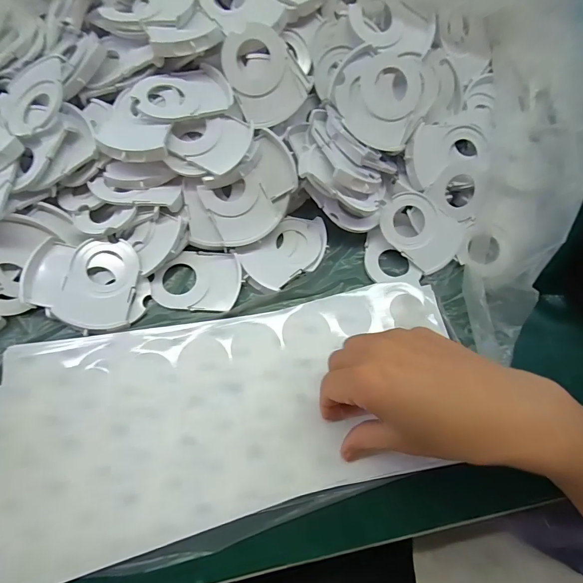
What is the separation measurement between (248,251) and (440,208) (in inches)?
7.12

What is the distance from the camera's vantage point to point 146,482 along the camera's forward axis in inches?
9.54

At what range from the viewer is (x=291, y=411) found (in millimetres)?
261

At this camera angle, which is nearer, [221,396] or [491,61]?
[221,396]

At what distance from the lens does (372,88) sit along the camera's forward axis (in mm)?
303

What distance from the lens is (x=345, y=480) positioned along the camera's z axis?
9.96 inches

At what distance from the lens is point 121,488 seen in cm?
23.9

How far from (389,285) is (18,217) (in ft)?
1.025

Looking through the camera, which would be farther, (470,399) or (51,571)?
(51,571)

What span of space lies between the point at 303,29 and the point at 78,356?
343 mm

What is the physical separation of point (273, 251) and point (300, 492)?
0.638ft

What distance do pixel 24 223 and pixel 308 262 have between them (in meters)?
0.237

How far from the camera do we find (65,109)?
0.298 metres

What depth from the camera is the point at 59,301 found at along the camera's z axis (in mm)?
281

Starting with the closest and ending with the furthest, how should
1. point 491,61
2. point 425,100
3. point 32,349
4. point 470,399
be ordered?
point 470,399
point 32,349
point 425,100
point 491,61

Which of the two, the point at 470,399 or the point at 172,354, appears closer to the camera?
the point at 470,399

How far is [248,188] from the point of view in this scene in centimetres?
31.1

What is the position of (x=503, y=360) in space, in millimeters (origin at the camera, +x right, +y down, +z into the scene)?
(178, 58, 295)

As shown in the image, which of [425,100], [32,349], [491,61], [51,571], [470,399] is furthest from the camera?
[491,61]

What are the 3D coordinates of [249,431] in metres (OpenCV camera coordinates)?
(-0.030, 0.102, 0.256)

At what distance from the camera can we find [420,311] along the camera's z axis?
0.985 ft

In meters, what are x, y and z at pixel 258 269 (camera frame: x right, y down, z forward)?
(-0.029, -0.019, 0.310)

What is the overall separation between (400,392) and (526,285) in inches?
6.63
